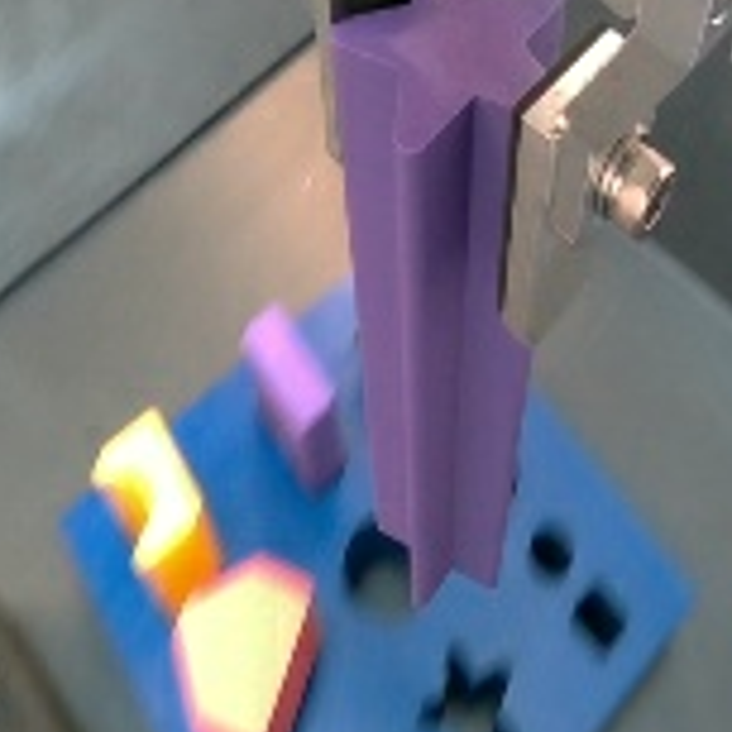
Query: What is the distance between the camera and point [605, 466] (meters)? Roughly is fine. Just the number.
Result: 0.44
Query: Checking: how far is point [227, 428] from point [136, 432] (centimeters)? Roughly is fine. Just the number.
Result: 6
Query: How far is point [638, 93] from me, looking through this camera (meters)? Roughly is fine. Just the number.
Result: 0.10
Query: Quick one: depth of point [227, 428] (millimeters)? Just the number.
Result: 406
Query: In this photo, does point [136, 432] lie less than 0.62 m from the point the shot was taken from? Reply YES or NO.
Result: YES
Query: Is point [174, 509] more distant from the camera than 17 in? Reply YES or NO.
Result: NO
